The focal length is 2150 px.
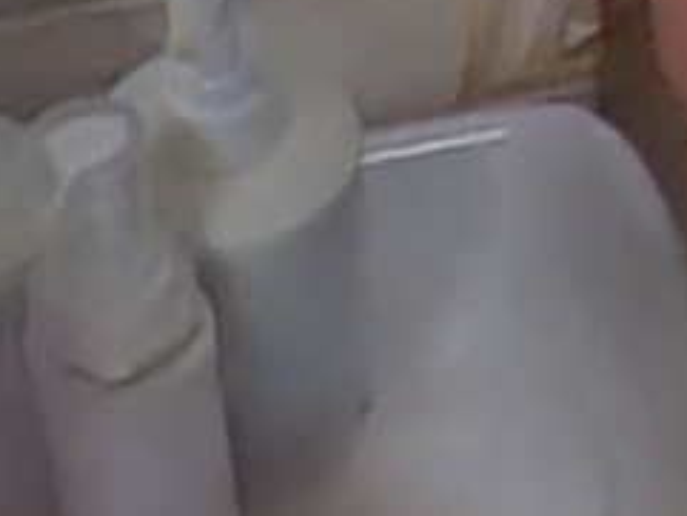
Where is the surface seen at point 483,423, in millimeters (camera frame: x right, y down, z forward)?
(40, 47, 611)

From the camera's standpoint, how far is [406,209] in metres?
0.634

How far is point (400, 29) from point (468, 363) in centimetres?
10.9

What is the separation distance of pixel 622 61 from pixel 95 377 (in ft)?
0.800

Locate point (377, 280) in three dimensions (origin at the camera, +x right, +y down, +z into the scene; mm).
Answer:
(10, 7, 621)

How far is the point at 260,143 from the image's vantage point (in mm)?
525

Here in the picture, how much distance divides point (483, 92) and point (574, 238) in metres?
0.068

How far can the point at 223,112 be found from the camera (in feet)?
1.690

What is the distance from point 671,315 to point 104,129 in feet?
0.736

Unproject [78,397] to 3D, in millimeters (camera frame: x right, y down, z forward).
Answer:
(-63, 33, 515)

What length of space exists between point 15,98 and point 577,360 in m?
0.185

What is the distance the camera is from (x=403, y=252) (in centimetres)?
62.7

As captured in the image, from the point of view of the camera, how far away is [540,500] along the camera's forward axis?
1.975 ft

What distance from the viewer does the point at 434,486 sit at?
0.602 meters

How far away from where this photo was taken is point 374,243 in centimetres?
62.5

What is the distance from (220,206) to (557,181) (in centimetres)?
16.4

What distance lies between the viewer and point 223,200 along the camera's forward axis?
523 millimetres

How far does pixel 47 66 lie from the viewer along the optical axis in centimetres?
63.9
